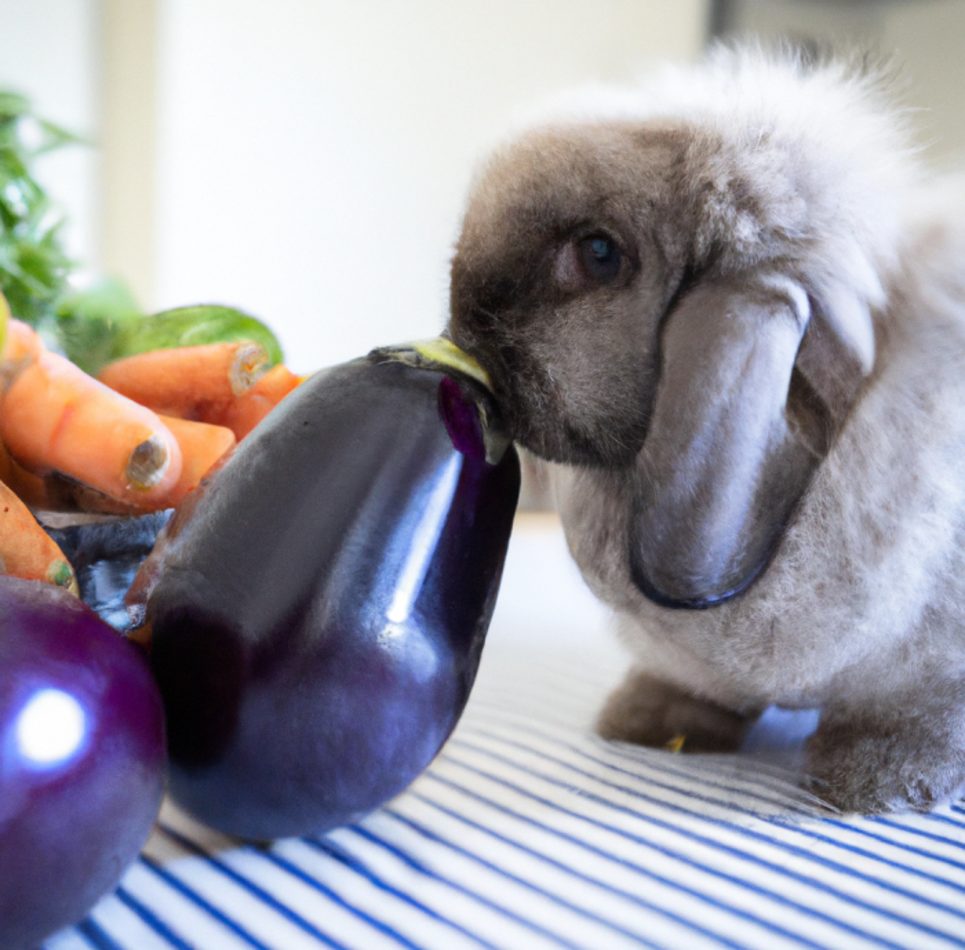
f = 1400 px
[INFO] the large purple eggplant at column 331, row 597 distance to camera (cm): 40
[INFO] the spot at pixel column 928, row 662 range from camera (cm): 47
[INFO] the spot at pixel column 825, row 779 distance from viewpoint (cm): 48
